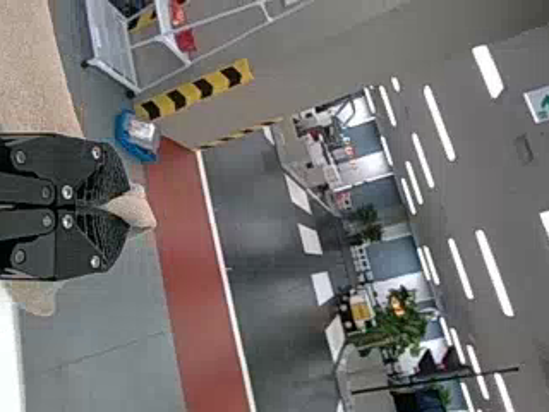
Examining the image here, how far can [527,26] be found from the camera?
2439mm

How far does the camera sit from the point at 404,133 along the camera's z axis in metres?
9.422

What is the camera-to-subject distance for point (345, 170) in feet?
45.937

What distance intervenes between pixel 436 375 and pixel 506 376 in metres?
2.030

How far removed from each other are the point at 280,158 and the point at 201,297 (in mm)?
4650

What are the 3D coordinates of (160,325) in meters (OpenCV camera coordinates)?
(-0.615, 0.641, 1.974)

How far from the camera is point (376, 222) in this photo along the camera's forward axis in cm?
1452.6

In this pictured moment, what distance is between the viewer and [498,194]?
4.489 metres

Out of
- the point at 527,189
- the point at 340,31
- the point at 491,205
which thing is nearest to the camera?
the point at 340,31

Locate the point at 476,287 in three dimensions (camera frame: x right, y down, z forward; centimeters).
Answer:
(372.9, 151.2, 705.3)

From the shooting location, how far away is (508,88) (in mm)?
3424

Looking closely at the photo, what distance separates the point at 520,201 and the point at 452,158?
7.265 ft

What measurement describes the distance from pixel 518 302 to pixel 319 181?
474.5 cm

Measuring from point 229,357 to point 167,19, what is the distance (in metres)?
2.219

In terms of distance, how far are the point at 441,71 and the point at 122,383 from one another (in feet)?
17.904

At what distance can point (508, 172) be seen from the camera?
13.208ft

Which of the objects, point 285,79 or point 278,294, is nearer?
point 285,79

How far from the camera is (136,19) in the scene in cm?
244.3

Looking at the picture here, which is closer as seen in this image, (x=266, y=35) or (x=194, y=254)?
(x=266, y=35)

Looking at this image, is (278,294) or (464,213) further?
(464,213)

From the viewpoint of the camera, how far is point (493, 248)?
5300 mm

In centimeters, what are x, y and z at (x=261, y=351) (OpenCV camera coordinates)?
(-11.8, 127.4, 327.0)

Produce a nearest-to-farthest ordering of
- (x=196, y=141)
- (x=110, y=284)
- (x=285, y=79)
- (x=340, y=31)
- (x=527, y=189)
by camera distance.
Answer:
1. (x=110, y=284)
2. (x=340, y=31)
3. (x=285, y=79)
4. (x=196, y=141)
5. (x=527, y=189)
